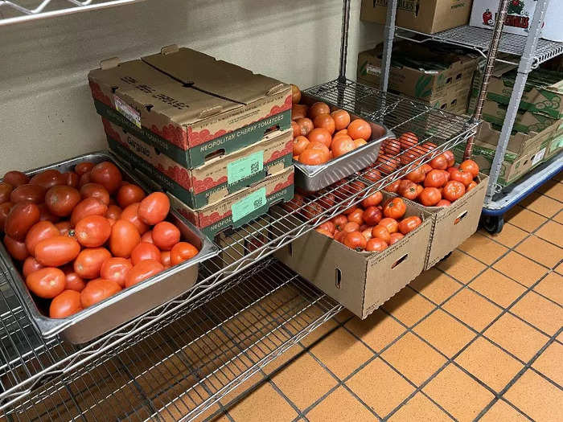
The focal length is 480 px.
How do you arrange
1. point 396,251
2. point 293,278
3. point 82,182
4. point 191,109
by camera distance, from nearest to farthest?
point 191,109 → point 82,182 → point 396,251 → point 293,278

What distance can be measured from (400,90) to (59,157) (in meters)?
1.51

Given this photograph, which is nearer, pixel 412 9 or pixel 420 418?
pixel 420 418

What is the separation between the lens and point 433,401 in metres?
1.62

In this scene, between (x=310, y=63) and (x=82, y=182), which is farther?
(x=310, y=63)

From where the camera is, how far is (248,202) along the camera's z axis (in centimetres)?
133

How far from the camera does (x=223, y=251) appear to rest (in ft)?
4.51

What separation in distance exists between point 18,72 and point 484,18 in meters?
1.90

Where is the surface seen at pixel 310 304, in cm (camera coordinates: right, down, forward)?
(11, 36, 189)

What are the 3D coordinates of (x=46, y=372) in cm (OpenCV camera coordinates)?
(-49, 33, 100)

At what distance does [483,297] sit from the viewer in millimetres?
2008

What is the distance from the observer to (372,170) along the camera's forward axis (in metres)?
1.75

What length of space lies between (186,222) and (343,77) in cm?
129

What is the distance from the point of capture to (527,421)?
1551 mm

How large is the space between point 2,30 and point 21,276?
708mm

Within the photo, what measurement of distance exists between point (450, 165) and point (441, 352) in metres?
0.78

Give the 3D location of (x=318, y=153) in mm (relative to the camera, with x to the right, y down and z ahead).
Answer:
(115, -182, 1520)

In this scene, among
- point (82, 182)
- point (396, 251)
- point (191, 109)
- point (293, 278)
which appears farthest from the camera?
point (293, 278)

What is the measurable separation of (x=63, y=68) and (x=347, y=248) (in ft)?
3.46

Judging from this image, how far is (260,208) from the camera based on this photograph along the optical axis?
4.53 feet

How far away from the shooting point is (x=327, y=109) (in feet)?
5.99

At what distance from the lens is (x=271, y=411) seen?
1590 mm
